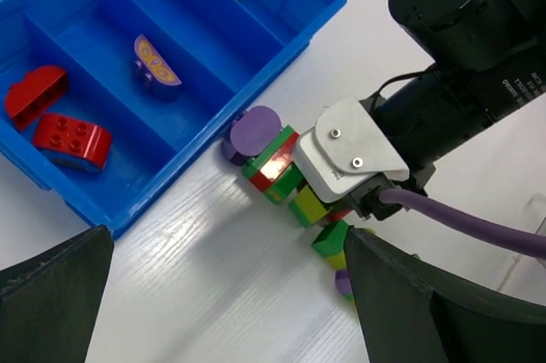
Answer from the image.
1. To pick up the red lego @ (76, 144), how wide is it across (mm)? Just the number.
40
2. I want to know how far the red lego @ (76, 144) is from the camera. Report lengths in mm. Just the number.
337
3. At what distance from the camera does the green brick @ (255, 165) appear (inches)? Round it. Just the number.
16
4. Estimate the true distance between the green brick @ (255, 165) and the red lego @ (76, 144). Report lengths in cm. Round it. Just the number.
16
